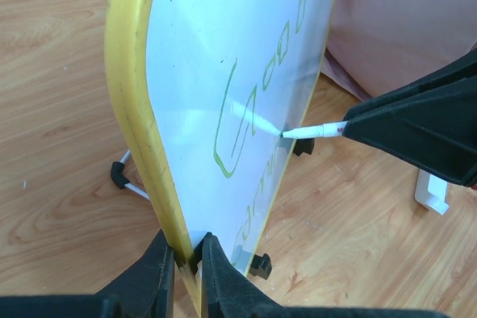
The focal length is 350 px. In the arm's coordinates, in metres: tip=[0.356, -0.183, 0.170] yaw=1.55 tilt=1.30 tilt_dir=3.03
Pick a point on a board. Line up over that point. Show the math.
Board: at (212, 64)
Going straight down, the gripper lands at: (187, 240)
Gap right in the image ≈ -0.016 m (measured in the arm's xy plane; from this camera angle, the point appears right of the landing spot)
Gap up in the image ≈ 0.033 m
Image right, in the arm's axes = (cos(yaw), sin(yaw)) = (cos(1.55), sin(1.55)) = (0.021, 1.000)
Image up, in the arm's axes = (-sin(yaw), cos(yaw)) = (-1.000, 0.021)
Move = gap right · image right + gap up · image up = -0.016 · (0.021, 1.000) + 0.033 · (-1.000, 0.021) = (-0.033, -0.015) m
New position = tip + move = (0.356, -0.183) + (-0.033, -0.015) = (0.323, -0.198) m
Distance to move = √((-0.033)² + (-0.015)²) = 0.036 m
Already lined up (within 0.02 m)? 0.036 ≥ 0.02, so no
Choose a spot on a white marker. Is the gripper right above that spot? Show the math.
White marker: at (329, 129)
Going straight down, the gripper lands at: (187, 240)
Gap right in the image ≈ 0.114 m
Gap up in the image ≈ 0.103 m
Image right, in the arm's axes = (cos(yaw), sin(yaw)) = (cos(1.55), sin(1.55)) = (0.021, 1.000)
Image up, in the arm's axes = (-sin(yaw), cos(yaw)) = (-1.000, 0.021)
Move = gap right · image right + gap up · image up = 0.114 · (0.021, 1.000) + 0.103 · (-1.000, 0.021) = (-0.101, 0.116) m
New position = tip + move = (0.356, -0.183) + (-0.101, 0.116) = (0.255, -0.067) m
Distance to move = √((-0.101)² + 0.116²) = 0.154 m
Lined up (within 0.02 m)? 0.154 ≥ 0.02, so no
